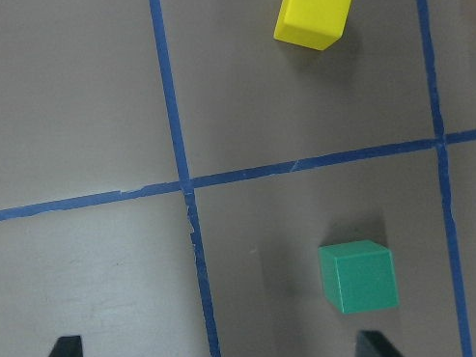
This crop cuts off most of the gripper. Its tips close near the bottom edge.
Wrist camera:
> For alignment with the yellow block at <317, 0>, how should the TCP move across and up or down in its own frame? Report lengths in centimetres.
Right by 9.6 cm; up by 18.1 cm.
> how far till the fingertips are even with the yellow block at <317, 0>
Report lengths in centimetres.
22.5 cm.
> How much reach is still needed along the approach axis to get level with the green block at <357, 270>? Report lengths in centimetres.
20.9 cm.
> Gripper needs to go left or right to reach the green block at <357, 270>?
Right.
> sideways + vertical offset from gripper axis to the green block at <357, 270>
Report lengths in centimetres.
Right by 13.2 cm; down by 3.9 cm.
